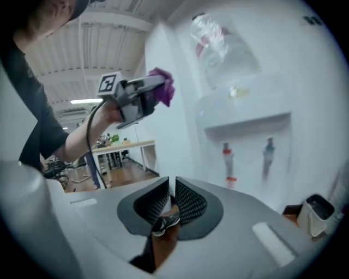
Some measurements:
Of point (x=194, y=70) and the dispenser near (x=245, y=114), the more distant from the viewpoint is point (x=194, y=70).
The distance from the camera to point (x=118, y=92) is 16.3 cm.
As for point (x=236, y=165) and point (x=106, y=81), the farther away is point (x=236, y=165).
The camera is separated from point (x=236, y=185) by 21.0 cm.
Along the camera's viewing axis, point (x=163, y=109) is 73.9 cm out.
Point (x=107, y=117) appears at a camera distance of 18.4 cm.
